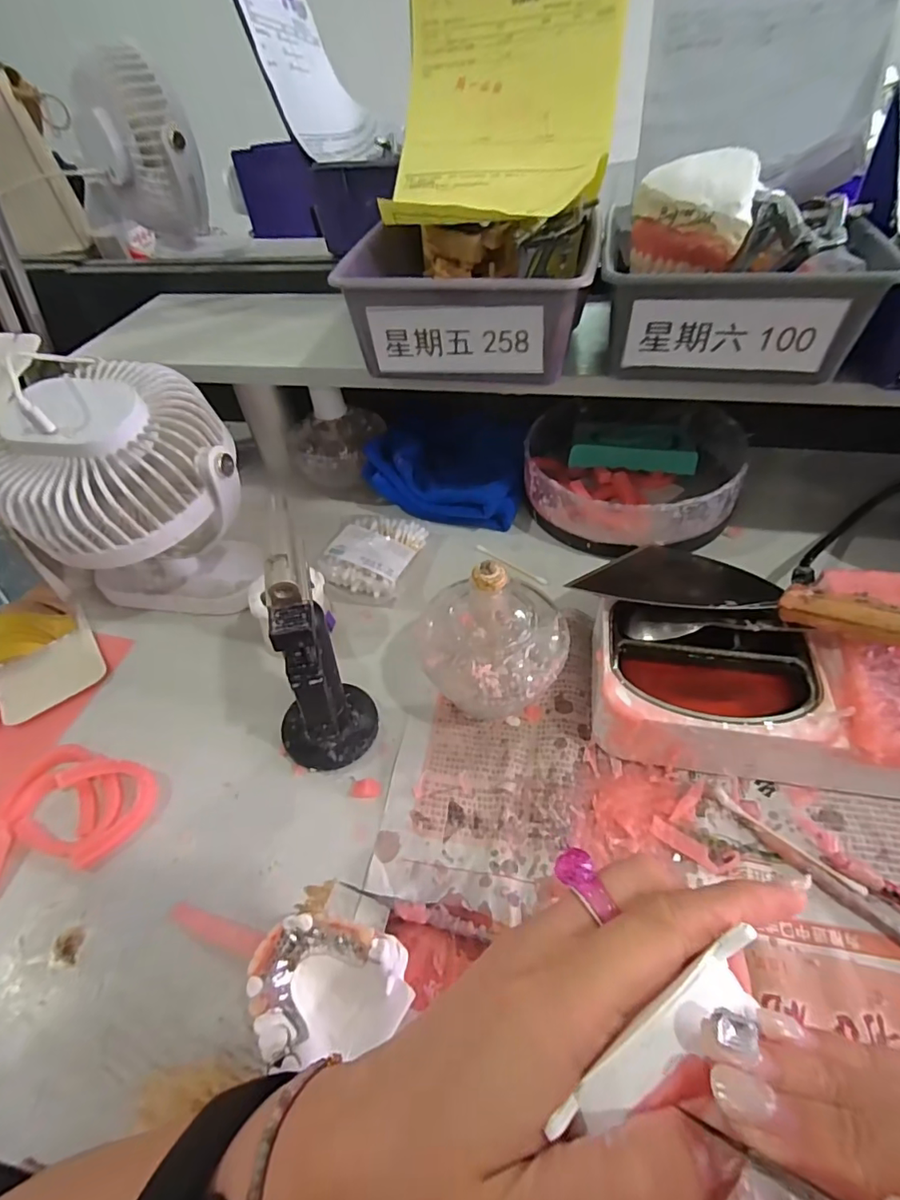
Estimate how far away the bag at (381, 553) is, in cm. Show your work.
Endpoints: (399, 517), (352, 594)
Actual span ≈ 7.4 cm
Span in the image = √((399 - 352)² + (594 - 517)²) = 90 px
Focal length ≈ 520 px
Distance from the camera = focal length × actual span / span in the image = 520 × 7.4 / 90 = 42.8 cm
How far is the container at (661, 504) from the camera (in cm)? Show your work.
Endpoints: (523, 479), (745, 479)
Actual span ≈ 19.6 cm
Span in the image = 745 - 523 = 222 px
Distance from the camera = focal length × actual span / span in the image = 520 × 19.6 / 222 = 45.9 cm
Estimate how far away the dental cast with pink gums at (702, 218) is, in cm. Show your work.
Endpoints: (631, 213), (752, 213)
Actual span ≈ 7.0 cm
Span in the image = 752 - 631 = 121 px
Distance from the camera = focal length × actual span / span in the image = 520 × 7.0 / 121 = 30.1 cm
